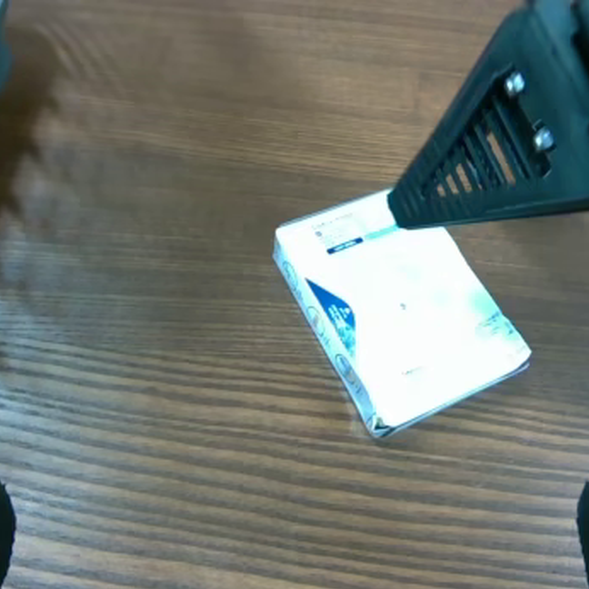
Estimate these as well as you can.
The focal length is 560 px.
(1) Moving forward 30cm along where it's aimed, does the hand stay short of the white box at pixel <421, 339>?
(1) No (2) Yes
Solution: 1
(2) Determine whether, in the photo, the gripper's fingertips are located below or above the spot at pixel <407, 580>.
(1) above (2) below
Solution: 1
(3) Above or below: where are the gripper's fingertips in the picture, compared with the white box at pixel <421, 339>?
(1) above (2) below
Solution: 2
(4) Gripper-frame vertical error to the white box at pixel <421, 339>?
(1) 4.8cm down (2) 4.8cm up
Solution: 1
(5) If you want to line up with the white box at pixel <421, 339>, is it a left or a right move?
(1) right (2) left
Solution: 1
